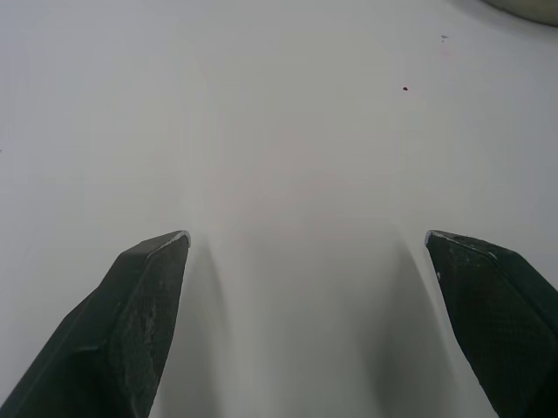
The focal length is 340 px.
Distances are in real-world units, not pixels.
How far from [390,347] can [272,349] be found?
3.5 cm

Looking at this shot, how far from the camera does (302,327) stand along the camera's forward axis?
0.10 metres

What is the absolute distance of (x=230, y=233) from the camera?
116 millimetres

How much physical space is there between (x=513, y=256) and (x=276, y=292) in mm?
64

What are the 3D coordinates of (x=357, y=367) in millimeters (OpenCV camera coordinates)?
(22, 46, 99)

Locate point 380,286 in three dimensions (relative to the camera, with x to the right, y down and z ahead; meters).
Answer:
(0.031, 0.024, 0.107)

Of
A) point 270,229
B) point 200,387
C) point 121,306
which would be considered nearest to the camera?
point 121,306

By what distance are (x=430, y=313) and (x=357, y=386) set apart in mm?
31

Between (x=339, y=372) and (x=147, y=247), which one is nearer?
(x=147, y=247)

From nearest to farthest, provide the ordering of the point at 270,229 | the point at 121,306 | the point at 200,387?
the point at 121,306 → the point at 200,387 → the point at 270,229

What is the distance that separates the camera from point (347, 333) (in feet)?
0.34

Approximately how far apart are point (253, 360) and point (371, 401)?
3.5cm

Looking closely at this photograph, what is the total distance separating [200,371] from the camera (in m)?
0.10

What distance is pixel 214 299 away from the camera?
10.8cm

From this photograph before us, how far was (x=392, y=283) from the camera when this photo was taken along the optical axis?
0.356 ft

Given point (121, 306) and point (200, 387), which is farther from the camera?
point (200, 387)

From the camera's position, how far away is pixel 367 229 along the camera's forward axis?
0.381 ft

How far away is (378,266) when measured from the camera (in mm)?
110

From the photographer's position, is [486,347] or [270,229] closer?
[486,347]

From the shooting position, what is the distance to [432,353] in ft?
0.33

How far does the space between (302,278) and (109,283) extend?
0.06 m

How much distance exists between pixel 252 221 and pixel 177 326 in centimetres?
4.1

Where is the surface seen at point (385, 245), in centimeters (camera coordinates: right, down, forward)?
(3.4, 1.2, 11.4)
